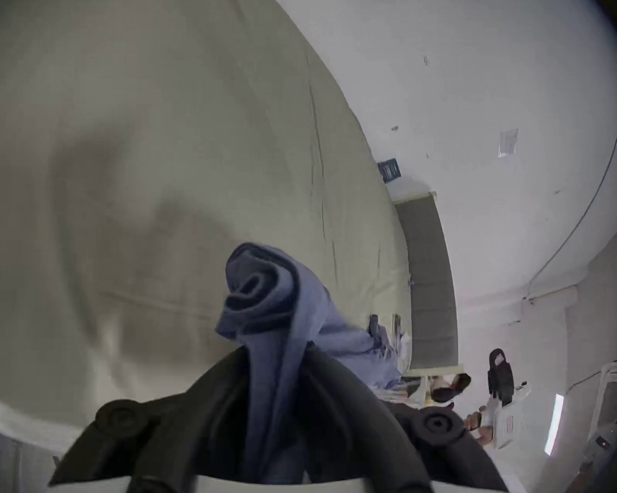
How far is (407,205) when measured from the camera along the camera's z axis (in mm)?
1467

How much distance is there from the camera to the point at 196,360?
129mm

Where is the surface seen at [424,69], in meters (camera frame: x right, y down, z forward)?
(0.580, -0.828, 0.730)

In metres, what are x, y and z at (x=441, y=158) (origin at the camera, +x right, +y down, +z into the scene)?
(0.875, -0.556, 1.198)

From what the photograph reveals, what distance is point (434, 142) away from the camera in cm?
110.1

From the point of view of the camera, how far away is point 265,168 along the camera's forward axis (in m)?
0.230

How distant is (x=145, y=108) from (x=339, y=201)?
365 millimetres

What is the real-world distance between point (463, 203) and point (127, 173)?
2042 mm

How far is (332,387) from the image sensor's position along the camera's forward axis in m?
0.065

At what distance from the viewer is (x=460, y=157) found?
3.790 feet

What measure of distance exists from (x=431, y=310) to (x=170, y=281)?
1.279 metres

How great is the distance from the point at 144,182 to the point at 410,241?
144.1 centimetres

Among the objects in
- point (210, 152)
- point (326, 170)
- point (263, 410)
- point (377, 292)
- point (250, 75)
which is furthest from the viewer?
point (377, 292)

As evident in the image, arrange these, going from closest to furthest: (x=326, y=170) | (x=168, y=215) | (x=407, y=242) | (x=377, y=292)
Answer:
(x=168, y=215), (x=326, y=170), (x=377, y=292), (x=407, y=242)

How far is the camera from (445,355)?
3.043ft

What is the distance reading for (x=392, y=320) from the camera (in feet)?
2.605

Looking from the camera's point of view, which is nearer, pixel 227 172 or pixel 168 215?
pixel 168 215

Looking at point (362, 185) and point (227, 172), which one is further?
point (362, 185)

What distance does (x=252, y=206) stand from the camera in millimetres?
203

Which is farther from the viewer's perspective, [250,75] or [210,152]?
[250,75]

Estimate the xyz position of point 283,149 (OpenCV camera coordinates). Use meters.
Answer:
(-0.031, -0.128, 0.270)

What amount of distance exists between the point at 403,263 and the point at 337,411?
1.203m

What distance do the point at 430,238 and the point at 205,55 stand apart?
1.436 m
